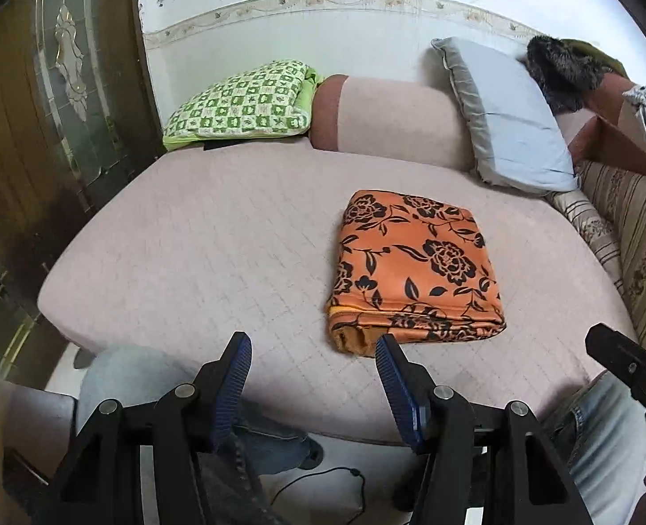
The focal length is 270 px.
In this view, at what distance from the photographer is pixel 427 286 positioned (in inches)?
13.53

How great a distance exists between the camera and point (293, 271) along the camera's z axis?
1.399ft

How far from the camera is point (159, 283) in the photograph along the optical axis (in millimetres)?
410

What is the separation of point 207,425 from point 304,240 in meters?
0.429

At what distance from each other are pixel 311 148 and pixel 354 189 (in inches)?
11.73

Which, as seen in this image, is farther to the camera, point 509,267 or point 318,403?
point 509,267

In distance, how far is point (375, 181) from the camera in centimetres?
65.7

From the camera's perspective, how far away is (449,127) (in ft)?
2.292

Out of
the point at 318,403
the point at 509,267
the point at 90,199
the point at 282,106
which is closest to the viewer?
the point at 318,403

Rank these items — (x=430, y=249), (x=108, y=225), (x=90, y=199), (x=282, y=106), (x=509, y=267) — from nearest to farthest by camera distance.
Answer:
1. (x=430, y=249)
2. (x=509, y=267)
3. (x=108, y=225)
4. (x=282, y=106)
5. (x=90, y=199)

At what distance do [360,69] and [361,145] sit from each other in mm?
402

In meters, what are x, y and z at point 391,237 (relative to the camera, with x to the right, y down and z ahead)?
(0.100, -0.036, 0.389)

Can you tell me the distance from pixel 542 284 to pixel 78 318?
0.892 metres

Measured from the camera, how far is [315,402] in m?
0.294

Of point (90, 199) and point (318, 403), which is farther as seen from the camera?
point (90, 199)

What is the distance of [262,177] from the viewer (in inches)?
25.98

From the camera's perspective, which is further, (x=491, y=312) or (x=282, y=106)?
(x=282, y=106)

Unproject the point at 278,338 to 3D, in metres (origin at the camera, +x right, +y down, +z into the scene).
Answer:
(-0.058, 0.098, 0.341)

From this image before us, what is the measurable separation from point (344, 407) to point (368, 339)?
3.44 inches

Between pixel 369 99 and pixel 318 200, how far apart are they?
0.436m

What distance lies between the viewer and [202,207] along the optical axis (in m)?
0.572

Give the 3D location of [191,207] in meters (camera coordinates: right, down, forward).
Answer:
(-0.304, -0.132, 0.576)

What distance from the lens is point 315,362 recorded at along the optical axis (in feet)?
1.052
